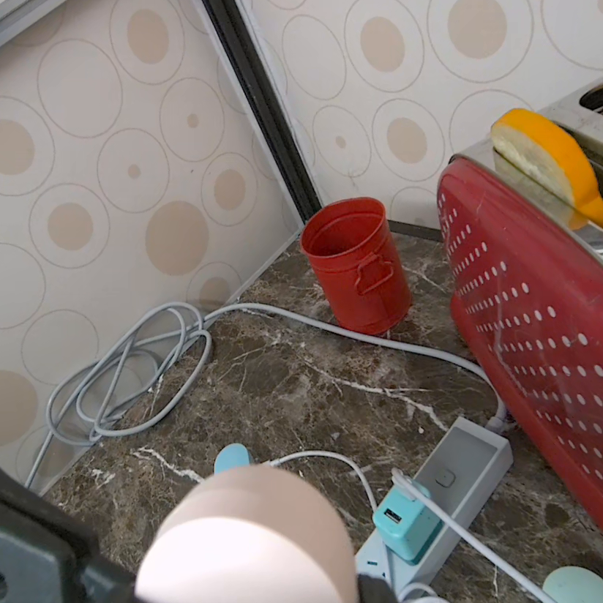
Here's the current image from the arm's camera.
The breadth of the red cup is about 8.6 centimeters.
